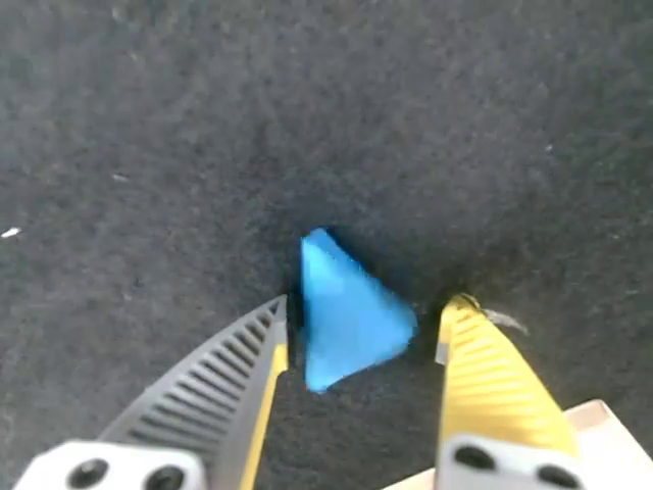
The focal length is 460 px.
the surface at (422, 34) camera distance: 0.085 m.
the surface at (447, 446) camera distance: 0.074 m.
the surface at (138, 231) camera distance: 0.112 m.
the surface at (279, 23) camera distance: 0.086 m.
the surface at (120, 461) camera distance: 0.071 m.
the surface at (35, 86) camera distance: 0.094 m.
